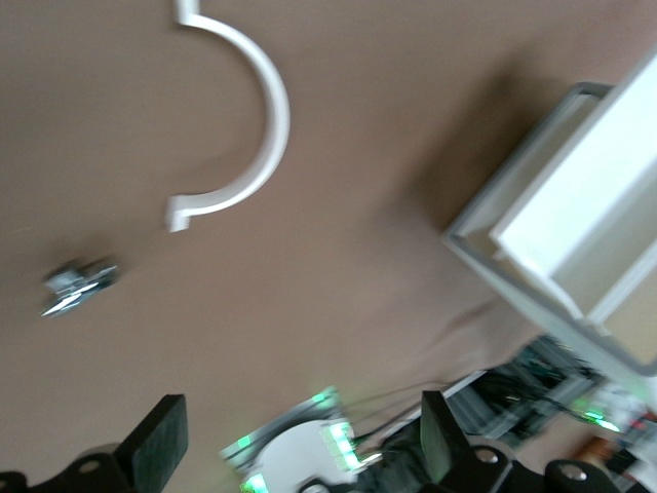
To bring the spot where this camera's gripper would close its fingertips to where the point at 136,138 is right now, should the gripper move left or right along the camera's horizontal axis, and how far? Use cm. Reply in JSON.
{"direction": "left", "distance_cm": 15.1}

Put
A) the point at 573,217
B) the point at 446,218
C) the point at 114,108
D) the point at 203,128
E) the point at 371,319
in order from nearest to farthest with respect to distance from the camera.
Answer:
the point at 114,108 → the point at 203,128 → the point at 573,217 → the point at 446,218 → the point at 371,319

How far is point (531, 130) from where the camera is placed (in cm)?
54.1

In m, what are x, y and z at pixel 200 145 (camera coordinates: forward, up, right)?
(0.354, 0.094, -0.117)

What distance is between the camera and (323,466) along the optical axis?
1.987 feet

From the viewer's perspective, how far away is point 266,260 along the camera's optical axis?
17.82 inches

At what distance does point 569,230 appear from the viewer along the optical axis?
424mm

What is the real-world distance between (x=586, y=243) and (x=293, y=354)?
391 mm

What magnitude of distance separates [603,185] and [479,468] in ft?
1.361

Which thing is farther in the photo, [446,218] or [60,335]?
[446,218]

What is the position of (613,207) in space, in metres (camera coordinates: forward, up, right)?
(0.437, 0.048, 0.313)

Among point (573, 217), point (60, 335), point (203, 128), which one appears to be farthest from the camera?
point (573, 217)

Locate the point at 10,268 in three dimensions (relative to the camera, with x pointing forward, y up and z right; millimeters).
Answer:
(334, -15, -272)

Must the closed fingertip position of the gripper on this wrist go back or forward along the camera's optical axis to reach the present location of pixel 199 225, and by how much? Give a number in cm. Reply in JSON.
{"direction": "forward", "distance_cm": 22.9}

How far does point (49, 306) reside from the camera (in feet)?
1.198

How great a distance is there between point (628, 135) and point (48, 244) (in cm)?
54.3

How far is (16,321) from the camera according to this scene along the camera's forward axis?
36.0cm

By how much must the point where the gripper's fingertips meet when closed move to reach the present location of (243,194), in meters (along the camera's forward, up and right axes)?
(0.215, 0.116, -0.074)

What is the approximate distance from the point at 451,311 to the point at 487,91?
0.366 metres

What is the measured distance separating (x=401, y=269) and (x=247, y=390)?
27.6cm

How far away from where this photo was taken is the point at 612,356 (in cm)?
38.3

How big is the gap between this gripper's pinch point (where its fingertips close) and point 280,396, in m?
0.464

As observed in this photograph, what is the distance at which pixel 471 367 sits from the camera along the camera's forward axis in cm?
84.0

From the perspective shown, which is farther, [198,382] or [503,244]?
[198,382]

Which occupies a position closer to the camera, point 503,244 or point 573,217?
point 503,244

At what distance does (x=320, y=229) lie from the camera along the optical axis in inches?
18.34

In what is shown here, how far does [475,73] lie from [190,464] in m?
0.650
